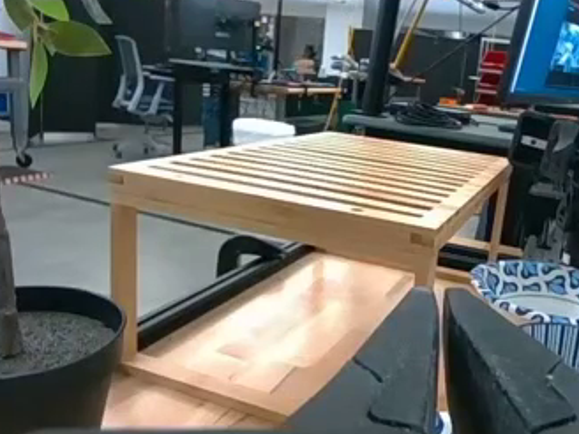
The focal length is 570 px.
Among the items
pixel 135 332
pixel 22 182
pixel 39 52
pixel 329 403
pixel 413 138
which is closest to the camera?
pixel 329 403

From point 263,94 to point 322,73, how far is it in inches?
23.69

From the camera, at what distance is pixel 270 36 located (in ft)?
17.551

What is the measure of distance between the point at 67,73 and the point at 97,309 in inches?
224.33

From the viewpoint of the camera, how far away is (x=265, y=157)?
54.2 cm

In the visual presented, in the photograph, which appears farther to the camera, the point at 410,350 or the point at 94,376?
the point at 94,376

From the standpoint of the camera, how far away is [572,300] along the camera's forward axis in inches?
20.50

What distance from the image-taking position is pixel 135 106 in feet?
19.076

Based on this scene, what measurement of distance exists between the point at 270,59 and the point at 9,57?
83.90 inches

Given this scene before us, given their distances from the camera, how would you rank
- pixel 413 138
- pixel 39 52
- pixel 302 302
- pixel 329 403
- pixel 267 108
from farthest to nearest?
pixel 267 108 → pixel 413 138 → pixel 302 302 → pixel 39 52 → pixel 329 403

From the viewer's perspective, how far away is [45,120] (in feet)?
18.404

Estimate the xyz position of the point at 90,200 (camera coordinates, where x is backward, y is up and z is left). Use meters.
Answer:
(-4.245, 0.118, 1.346)

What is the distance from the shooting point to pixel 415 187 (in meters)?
0.458

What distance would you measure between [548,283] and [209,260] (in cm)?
283.9

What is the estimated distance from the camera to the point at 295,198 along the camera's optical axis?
1.290ft

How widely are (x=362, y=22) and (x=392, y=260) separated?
5.273 m

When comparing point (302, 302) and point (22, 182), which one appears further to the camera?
point (22, 182)

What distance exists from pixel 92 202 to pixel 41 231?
0.663 meters

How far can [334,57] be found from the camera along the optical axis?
5.349 metres

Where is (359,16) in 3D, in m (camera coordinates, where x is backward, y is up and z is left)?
(-5.254, 1.859, -0.653)

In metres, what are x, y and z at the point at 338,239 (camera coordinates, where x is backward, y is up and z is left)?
(-0.373, -0.014, -0.033)

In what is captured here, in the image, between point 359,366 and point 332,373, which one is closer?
point 359,366

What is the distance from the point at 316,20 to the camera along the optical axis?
5294 mm
